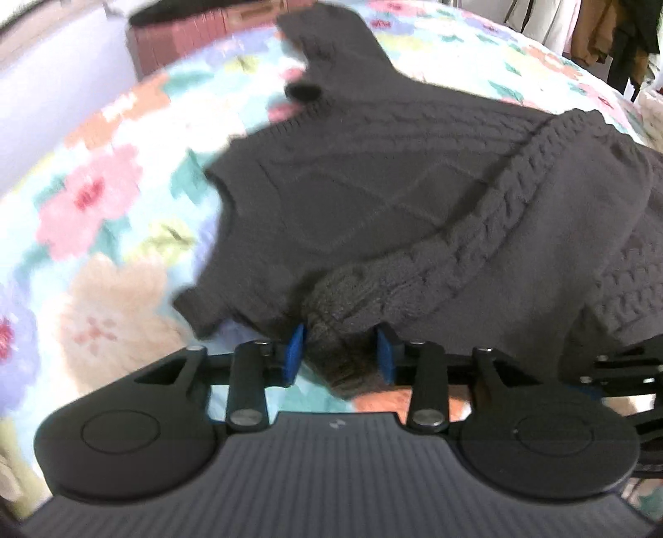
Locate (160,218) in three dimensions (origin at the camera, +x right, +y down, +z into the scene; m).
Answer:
(-0.158, -0.036, 0.246)

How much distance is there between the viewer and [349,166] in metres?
0.25

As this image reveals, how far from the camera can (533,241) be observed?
0.20 metres

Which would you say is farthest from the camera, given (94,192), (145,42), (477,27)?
(477,27)

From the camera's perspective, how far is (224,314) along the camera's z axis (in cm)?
18.8

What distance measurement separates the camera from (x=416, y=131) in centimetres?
27.6

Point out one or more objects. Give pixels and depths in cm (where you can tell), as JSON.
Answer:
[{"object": "dark grey cable-knit sweater", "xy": [373, 186]}, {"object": "bunched sleeve cuff", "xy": [335, 306], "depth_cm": 17.2}, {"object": "reddish-brown case", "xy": [194, 37], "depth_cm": 44.1}, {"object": "floral bedspread", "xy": [95, 215], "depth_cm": 24.9}]

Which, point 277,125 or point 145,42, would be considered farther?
point 145,42

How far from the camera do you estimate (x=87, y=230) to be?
240 millimetres

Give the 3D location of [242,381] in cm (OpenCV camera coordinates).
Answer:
(-2.6, 3.4, 7.8)

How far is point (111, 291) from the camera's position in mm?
207

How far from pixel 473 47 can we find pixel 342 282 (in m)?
0.60

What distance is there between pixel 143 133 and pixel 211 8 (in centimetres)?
36.6

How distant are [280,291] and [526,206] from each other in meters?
0.21

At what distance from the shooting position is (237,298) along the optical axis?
19.5 cm

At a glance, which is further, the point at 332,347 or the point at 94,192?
the point at 94,192

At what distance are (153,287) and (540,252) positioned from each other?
0.986 feet

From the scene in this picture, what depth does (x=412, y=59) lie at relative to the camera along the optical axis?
1.331ft
